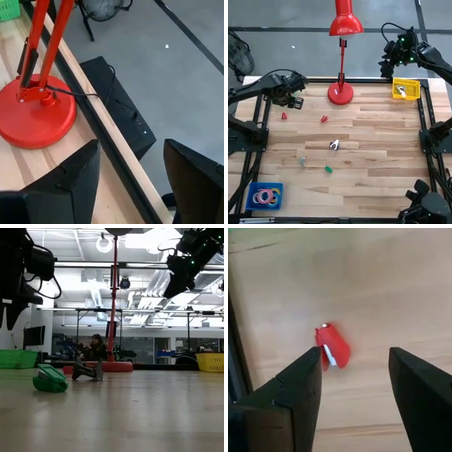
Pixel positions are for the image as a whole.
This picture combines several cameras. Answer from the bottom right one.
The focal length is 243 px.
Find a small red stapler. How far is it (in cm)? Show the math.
Position in the image: (332, 345)
Edges: (326, 323), (339, 368)
Size in pixels = sqrt((339 - 326)^2 + (368 - 323)^2) = 47 px
Real size ≈ 4.1 cm
Distance from the camera = focal length * real size / size in pixels = 243 * 4.1 / 47 = 21.2 cm
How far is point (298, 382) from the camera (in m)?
0.072
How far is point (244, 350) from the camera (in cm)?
24.2
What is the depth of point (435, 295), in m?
0.199
